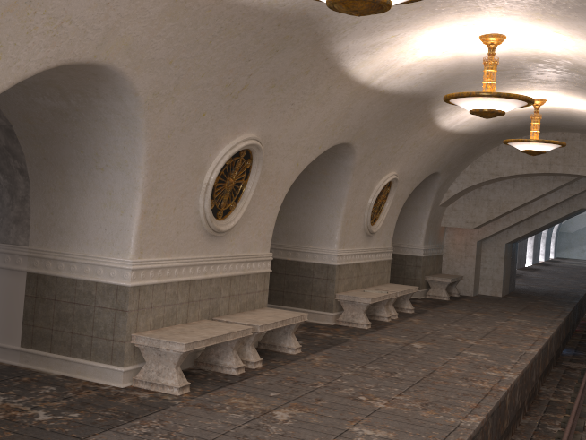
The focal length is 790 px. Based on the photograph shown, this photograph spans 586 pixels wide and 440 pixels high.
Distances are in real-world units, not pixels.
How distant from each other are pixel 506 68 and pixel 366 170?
9.61ft

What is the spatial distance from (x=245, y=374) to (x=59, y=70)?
3.98 meters

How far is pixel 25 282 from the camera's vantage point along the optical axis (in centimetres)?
810

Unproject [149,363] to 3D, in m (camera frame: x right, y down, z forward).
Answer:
(-1.40, 1.39, 7.70)

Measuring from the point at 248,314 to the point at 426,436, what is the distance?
3.34 metres

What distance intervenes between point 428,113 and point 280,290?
150 inches

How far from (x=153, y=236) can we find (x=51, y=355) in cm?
159

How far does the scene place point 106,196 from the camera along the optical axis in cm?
768

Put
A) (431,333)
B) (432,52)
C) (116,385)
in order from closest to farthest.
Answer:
(116,385), (432,52), (431,333)

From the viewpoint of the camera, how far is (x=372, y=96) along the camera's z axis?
35.1ft

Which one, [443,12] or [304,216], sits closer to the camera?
[443,12]

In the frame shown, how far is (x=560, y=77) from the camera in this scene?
37.3ft

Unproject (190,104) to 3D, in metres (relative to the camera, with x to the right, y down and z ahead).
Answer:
(-0.98, -1.10, 7.49)

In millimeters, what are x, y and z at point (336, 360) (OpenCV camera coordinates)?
(532, 1745, 10039)

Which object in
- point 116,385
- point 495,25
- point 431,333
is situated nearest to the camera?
point 116,385

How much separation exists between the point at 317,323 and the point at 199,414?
248 inches

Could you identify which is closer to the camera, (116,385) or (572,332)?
(116,385)

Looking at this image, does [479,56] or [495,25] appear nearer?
[495,25]

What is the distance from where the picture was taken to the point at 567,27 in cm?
822

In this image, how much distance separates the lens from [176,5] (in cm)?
612

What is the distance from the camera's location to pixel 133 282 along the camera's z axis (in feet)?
25.1

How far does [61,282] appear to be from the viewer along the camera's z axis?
26.0 feet

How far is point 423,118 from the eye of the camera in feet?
43.0
